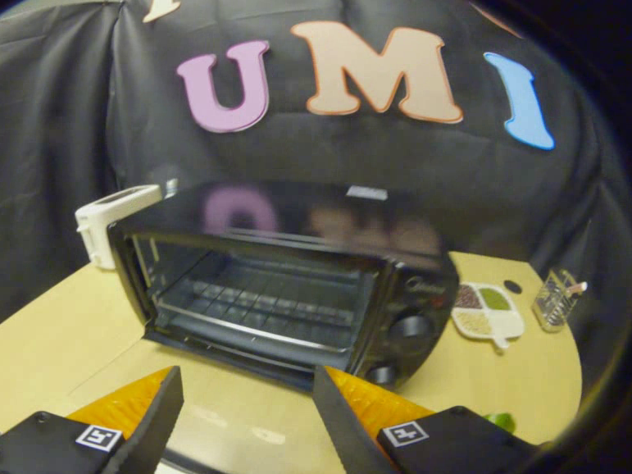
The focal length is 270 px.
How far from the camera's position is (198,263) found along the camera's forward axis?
36.8 cm

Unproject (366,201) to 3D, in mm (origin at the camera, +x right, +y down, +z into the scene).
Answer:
(57, -46, 298)

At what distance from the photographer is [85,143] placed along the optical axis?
560mm

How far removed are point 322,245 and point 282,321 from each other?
0.189 meters

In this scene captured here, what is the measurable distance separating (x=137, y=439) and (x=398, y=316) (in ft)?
0.573

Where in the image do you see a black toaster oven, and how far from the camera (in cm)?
(296,230), 21.0 cm

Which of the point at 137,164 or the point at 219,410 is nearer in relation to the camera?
the point at 219,410

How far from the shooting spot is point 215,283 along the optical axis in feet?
1.260

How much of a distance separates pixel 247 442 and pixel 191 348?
14.3 centimetres

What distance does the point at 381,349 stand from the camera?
0.645 feet

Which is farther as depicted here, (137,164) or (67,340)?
(137,164)

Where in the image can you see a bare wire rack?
[262, 295]

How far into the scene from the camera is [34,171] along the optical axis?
42.5 centimetres

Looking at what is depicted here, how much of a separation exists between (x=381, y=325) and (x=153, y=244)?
257 millimetres

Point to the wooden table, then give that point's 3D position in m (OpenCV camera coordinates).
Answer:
[50, 344], at (-0.420, 0.193, 0.238)

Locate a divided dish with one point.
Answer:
(485, 312)

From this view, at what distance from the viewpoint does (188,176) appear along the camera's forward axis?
73.6 cm

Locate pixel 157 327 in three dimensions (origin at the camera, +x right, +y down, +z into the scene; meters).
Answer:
(-0.195, 0.130, 0.276)

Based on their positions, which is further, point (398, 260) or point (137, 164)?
point (137, 164)

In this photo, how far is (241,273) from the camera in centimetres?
41.8

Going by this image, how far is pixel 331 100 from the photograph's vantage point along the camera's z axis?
1.798 ft

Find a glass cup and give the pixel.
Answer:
(557,300)
